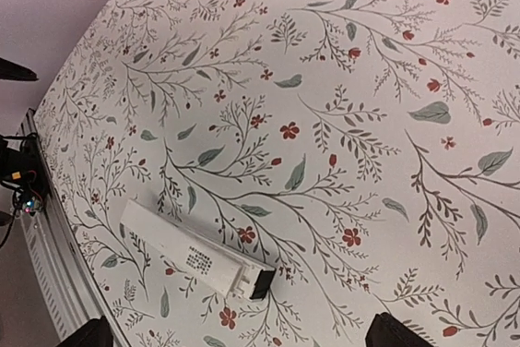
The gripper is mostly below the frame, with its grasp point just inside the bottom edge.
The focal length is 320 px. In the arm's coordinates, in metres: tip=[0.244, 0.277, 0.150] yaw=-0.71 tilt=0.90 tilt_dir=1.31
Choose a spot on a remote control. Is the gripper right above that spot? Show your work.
Remote control: at (191, 252)
Where the gripper would land: (331, 306)
Offset right in the picture: about -0.106 m
Offset up in the picture: about 0.048 m
Picture right, in the arm's axes = (cos(yaw), sin(yaw)) = (cos(-0.71), sin(-0.71)) = (0.758, -0.652)
Picture up, in the arm's axes = (-sin(yaw), cos(yaw)) = (0.652, 0.758)
Move = offset right * picture right + offset up * picture up = -0.106 * (0.758, -0.652) + 0.048 * (0.652, 0.758) = (-0.049, 0.105) m
New position = tip + move = (0.244, 0.277) + (-0.049, 0.105) = (0.195, 0.382) m
Length of the move = sqrt((-0.049)^2 + 0.105^2) = 0.116 m
Lined up (within 0.02 m)? 0.116 >= 0.02, so no
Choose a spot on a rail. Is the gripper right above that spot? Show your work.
Rail: at (58, 270)
Where the gripper would land: (331, 306)
Offset right in the picture: about -0.379 m
Offset up in the picture: about 0.031 m
Picture right, in the arm's axes = (cos(yaw), sin(yaw)) = (cos(-0.71), sin(-0.71)) = (0.758, -0.652)
Picture up, in the arm's axes = (-sin(yaw), cos(yaw)) = (0.652, 0.758)
Move = offset right * picture right + offset up * picture up = -0.379 * (0.758, -0.652) + 0.031 * (0.652, 0.758) = (-0.267, 0.271) m
New position = tip + move = (0.244, 0.277) + (-0.267, 0.271) = (-0.023, 0.548) m
Length of the move = sqrt((-0.267)^2 + 0.271^2) = 0.380 m
Lined up (within 0.02 m)? 0.380 >= 0.02, so no
